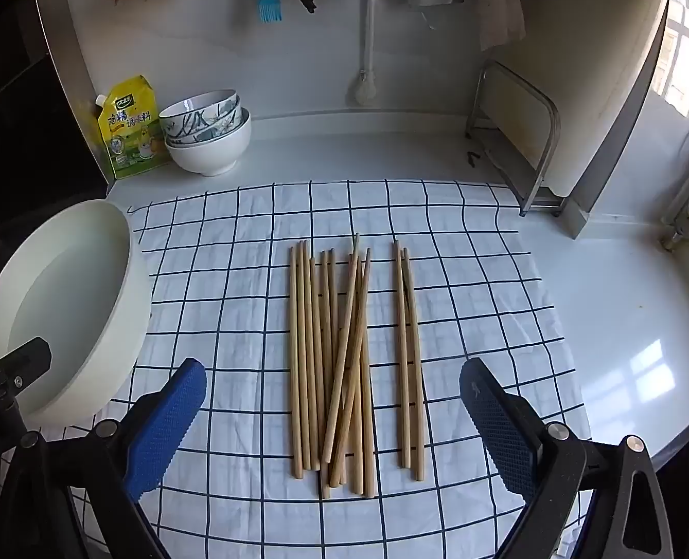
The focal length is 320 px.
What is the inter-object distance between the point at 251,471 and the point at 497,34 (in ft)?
1.829

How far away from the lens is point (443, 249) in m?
0.351

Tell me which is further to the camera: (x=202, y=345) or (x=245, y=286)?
(x=245, y=286)

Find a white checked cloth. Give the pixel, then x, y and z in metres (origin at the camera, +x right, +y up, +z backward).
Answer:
(239, 301), at (-0.106, -0.023, -0.308)

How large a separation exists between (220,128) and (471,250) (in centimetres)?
35.5

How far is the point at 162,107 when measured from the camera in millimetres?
414

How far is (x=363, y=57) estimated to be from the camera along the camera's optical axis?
0.406 metres

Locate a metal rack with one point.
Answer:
[522,152]

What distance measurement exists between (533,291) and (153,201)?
1.675ft

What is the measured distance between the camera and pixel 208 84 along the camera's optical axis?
1.331 ft

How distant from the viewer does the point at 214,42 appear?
0.352 m

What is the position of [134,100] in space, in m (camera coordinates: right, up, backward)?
(-0.356, 0.309, -0.388)

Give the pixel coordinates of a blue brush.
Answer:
(270,8)

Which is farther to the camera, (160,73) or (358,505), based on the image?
(160,73)

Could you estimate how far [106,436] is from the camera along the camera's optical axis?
58 mm

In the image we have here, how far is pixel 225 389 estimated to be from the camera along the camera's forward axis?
0.255m

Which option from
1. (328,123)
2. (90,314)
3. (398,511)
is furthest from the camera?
(328,123)

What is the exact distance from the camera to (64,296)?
0.280 metres

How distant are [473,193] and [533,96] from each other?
16.2 cm

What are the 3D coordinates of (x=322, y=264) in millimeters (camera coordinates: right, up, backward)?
(-23, 15, -334)
